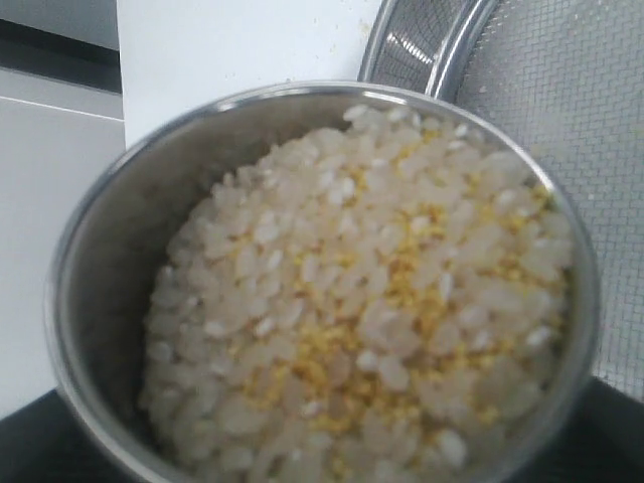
Checking the spot at [162, 89] against the spot at [304, 74], the farther from the camera turns out to be the spot at [162, 89].
Measured point to point, the spot at [389, 373] and the spot at [49, 102] are 89.3 centimeters apart.
Looking through the camera, the spot at [388, 46] is about 19.3 centimeters away.
The z-distance from the camera to the spot at [228, 429] is 7.0 centimeters.
The camera's distance to the spot at [616, 66] is greater than its distance to the spot at [389, 373] by 9.6 centimeters.
The spot at [304, 74] and the spot at [162, 89] sit about 22.8 centimeters from each other.
The direct distance between the spot at [616, 66] and the spot at [388, 46] works out to 7.9 centimeters.
